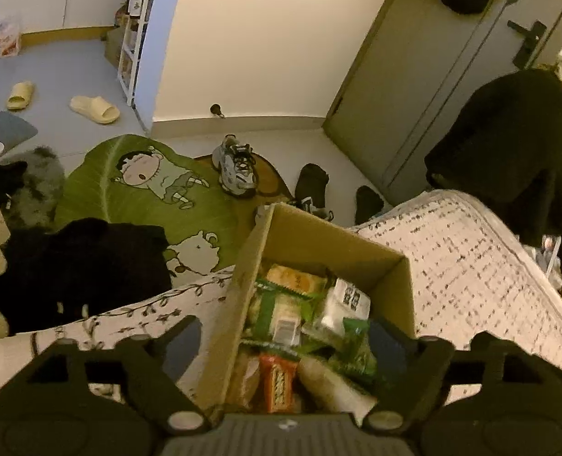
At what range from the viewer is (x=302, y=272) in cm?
36.1

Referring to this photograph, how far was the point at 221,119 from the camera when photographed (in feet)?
4.320

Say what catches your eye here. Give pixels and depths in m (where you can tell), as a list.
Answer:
- white packet [346,303]: 0.322 m
- red packet [279,385]: 0.261 m
- dark coat [513,154]: 0.611 m
- open cardboard box [243,273]
- green cartoon rug [142,191]: 1.000 m

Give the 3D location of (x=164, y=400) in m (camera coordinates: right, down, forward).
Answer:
(-0.025, 0.037, 0.064)

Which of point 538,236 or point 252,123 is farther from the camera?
point 252,123

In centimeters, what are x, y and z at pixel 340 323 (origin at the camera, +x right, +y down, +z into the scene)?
(5.5, 8.8, 30.4)

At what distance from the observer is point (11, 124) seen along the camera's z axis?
0.972m

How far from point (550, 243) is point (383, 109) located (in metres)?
0.956

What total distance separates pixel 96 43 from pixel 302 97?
1323 mm

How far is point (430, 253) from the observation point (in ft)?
1.696

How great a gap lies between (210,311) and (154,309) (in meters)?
0.055

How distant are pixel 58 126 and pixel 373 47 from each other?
1.382 meters

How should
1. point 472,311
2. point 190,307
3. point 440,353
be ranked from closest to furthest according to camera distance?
point 440,353
point 190,307
point 472,311

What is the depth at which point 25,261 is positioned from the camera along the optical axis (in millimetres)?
607

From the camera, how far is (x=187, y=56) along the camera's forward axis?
1.044 meters

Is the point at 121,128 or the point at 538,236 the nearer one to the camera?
the point at 538,236

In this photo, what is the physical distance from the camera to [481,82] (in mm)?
1043

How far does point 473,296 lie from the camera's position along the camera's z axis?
480 millimetres
